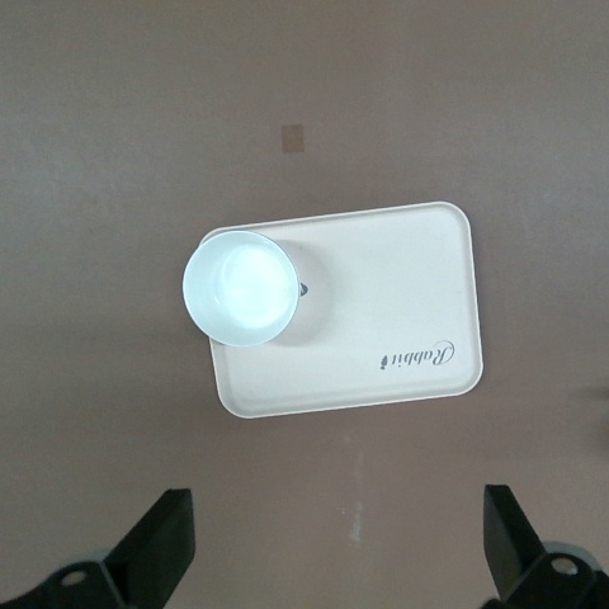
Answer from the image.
The distance from the fingertips to the white bowl located at <239, 284> is 41 cm.
